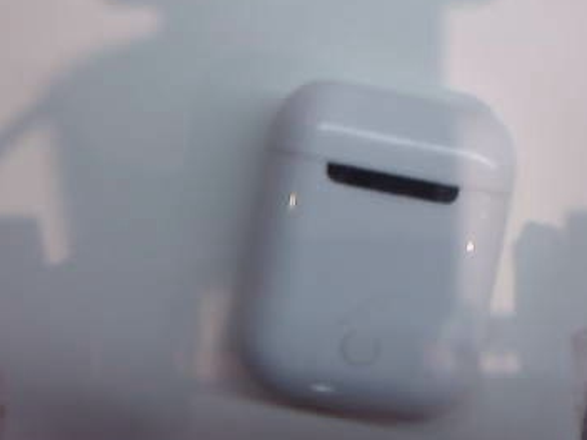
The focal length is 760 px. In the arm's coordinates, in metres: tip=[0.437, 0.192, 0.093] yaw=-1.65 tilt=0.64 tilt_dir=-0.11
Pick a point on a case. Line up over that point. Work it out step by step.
Case: pixel (377, 245)
Going straight down, the gripper lands at: (296, 354)
Gap right in the picture ~ 0.013 m
Gap up in the picture ~ 0.018 m
Picture right, in the arm's axes = (cos(yaw), sin(yaw)) = (cos(-1.65), sin(-1.65)) = (-0.079, -0.997)
Picture up, in the arm's axes = (-sin(yaw), cos(yaw)) = (0.997, -0.079)
Move = gap right * picture right + gap up * picture up = 0.013 * (-0.079, -0.997) + 0.018 * (0.997, -0.079) = (0.017, -0.014) m
New position = tip + move = (0.437, 0.192) + (0.017, -0.014) = (0.454, 0.178) m
Length of the move = sqrt(0.017**2 + (-0.014)**2) = 0.022 m
Lined up already (within 0.02 m)? 0.022 >= 0.02, so no
